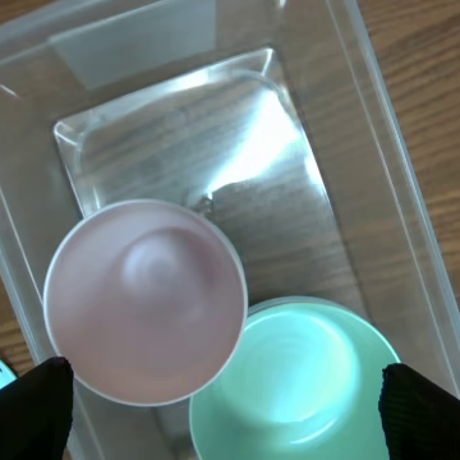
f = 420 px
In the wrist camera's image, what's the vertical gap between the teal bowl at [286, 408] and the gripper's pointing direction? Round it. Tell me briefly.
15 centimetres down relative to the gripper axis.
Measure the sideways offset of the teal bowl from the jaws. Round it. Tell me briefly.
Best guess: 4 centimetres to the right.
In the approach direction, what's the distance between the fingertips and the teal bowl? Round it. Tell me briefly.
Close to 12 centimetres.
